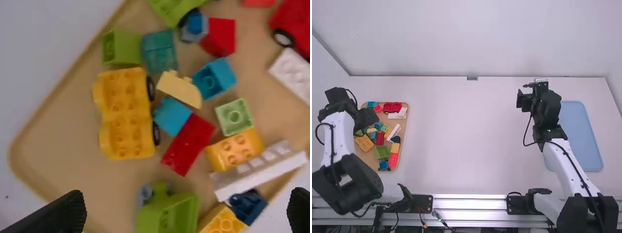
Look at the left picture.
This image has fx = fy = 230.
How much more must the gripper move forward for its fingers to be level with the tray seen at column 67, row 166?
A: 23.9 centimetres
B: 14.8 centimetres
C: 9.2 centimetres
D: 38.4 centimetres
B
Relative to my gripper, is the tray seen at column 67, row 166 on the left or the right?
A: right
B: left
B
